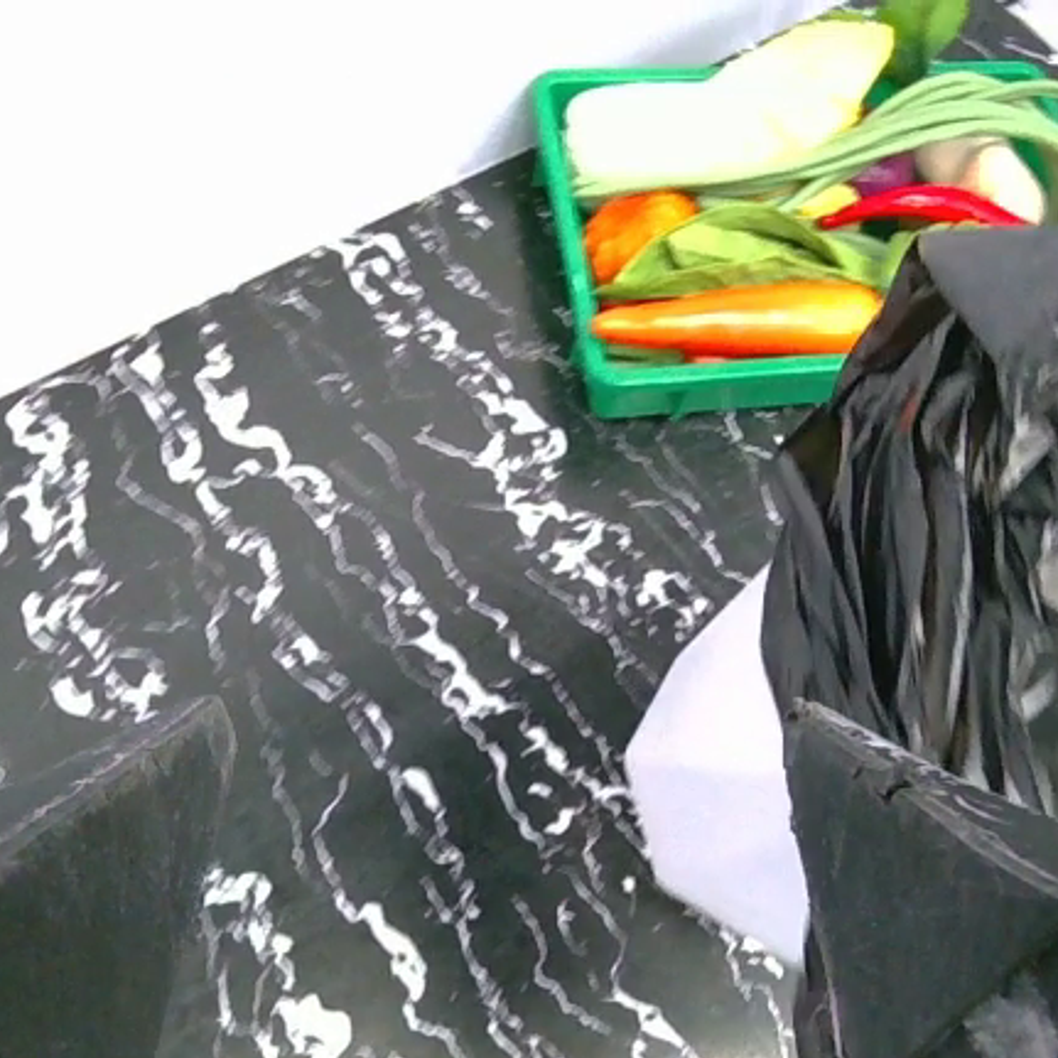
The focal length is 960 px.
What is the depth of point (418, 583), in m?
0.560
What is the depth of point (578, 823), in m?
0.519
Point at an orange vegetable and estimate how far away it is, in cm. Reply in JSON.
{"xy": [637, 219], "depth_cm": 58.3}
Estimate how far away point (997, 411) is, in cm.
20.5
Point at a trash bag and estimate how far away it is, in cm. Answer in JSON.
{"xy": [1029, 587], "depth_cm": 19.5}
